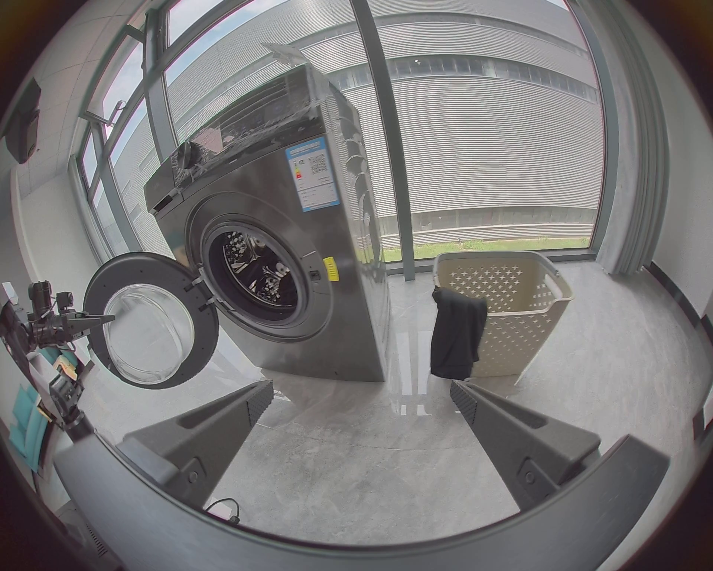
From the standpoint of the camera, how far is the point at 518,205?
86.4cm

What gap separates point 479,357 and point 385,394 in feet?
1.079

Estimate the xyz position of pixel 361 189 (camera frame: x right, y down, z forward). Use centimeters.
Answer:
(1.1, -22.1, 42.1)

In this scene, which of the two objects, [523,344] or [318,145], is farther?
[523,344]

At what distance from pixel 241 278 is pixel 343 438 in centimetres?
60.8

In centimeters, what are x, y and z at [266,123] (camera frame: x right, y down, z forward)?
(-14.1, -25.0, 22.7)

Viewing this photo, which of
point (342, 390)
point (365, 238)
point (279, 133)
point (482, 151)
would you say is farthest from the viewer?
point (482, 151)

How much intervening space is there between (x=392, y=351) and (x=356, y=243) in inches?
21.35

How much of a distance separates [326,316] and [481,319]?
0.368 metres

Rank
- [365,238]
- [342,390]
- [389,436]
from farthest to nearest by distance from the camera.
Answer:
[342,390] > [389,436] > [365,238]

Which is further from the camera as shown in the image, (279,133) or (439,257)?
(439,257)

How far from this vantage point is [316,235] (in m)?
0.343

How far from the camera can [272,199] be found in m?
0.315

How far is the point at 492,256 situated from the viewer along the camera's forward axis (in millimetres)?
550

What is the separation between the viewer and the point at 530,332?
1.313ft

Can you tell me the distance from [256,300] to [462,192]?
108.8cm

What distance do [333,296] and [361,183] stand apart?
0.267m

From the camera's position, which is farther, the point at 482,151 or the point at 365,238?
the point at 482,151

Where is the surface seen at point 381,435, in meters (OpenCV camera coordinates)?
(0.073, 0.459, 0.492)

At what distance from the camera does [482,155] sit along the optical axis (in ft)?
2.463

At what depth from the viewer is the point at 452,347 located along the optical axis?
0.423 m

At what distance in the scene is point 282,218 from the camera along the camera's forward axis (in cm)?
33.7

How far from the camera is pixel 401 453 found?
43.6cm
